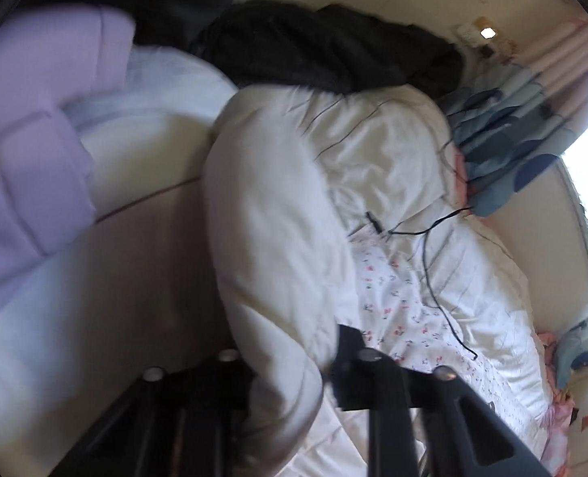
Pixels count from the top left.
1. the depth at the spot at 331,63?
28.2 centimetres.
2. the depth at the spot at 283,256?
7.5 centimetres.
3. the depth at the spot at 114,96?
9.3 centimetres.
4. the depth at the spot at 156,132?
11.0 centimetres.
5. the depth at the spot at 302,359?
7.1 centimetres.
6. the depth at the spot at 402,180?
36.4 centimetres.
